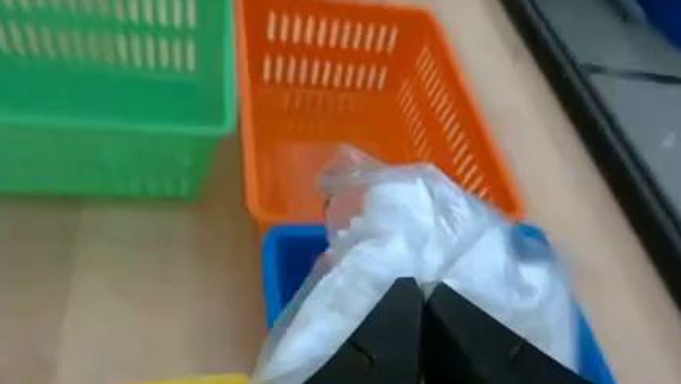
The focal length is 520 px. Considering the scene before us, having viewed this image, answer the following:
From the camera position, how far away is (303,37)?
0.955ft

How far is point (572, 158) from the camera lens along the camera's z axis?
33.0 centimetres

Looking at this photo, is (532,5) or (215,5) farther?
(532,5)

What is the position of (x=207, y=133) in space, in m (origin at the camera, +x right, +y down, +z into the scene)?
(-0.050, -0.022, 0.201)

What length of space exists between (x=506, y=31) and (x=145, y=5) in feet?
0.930

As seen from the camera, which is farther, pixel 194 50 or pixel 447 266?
pixel 194 50

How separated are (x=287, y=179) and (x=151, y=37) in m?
0.104

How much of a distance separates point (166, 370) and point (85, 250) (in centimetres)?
6.3

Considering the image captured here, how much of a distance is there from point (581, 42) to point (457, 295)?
2454mm

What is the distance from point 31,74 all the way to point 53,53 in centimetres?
1.5

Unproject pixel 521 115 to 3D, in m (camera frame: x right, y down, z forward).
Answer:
(0.124, -0.052, 0.351)

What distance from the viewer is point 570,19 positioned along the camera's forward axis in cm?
234.0

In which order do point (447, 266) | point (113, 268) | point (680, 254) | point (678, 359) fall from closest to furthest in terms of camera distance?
1. point (447, 266)
2. point (113, 268)
3. point (678, 359)
4. point (680, 254)

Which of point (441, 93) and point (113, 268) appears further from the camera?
point (441, 93)

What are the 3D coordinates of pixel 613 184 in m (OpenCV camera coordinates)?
(0.173, -0.005, 0.319)

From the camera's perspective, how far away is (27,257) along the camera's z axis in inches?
8.34

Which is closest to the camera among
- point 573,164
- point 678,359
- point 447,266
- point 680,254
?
point 447,266

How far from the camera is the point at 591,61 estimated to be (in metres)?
2.122

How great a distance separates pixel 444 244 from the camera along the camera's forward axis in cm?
12.1

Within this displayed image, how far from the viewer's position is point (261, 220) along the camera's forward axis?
180 millimetres

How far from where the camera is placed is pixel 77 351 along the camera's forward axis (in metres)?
0.192

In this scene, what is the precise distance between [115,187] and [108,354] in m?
0.071

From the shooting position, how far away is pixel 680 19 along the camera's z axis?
2.325m
